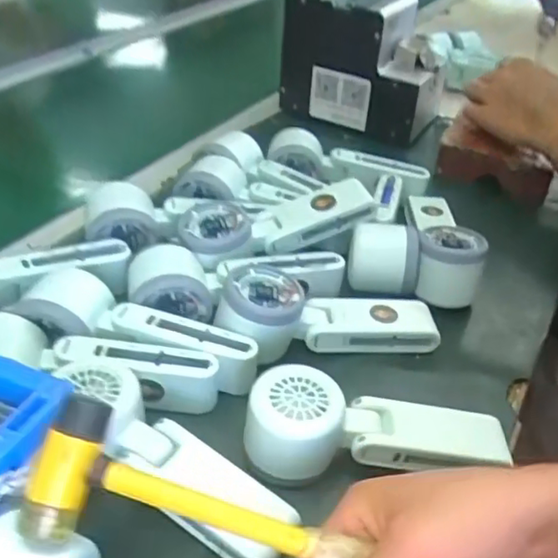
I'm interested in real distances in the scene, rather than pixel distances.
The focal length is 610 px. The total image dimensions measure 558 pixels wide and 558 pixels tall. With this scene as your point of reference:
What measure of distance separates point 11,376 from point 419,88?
1.978 feet

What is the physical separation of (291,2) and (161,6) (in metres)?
1.405

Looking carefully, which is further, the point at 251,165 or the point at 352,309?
the point at 251,165

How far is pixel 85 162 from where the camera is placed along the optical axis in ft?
7.041

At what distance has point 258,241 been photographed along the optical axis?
1.658 feet

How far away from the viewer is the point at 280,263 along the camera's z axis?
48.6 centimetres

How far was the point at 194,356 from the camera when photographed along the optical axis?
406 millimetres

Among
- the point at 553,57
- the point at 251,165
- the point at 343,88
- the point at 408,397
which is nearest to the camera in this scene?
the point at 408,397

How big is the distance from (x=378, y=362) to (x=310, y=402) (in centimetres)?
11.8

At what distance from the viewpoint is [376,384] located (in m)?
0.452

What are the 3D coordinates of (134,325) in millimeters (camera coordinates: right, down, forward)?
(-97, 32, 418)

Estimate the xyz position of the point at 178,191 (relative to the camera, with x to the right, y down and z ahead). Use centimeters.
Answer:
(-9.0, -7.8, 56.5)

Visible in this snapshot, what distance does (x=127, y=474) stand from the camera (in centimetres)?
27.8

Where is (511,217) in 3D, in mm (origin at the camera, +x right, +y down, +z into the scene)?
(259, -69, 671)

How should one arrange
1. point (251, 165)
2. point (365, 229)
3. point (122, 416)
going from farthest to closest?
point (251, 165)
point (365, 229)
point (122, 416)

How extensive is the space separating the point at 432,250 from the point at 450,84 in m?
0.547

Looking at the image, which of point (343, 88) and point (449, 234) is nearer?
point (449, 234)

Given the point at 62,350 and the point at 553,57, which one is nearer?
the point at 62,350

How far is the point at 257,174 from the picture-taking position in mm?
606

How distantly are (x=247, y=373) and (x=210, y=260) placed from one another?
10.8 cm

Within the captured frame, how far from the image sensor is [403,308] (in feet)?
1.560

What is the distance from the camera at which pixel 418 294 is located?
1.683 ft

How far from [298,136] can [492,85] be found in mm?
221
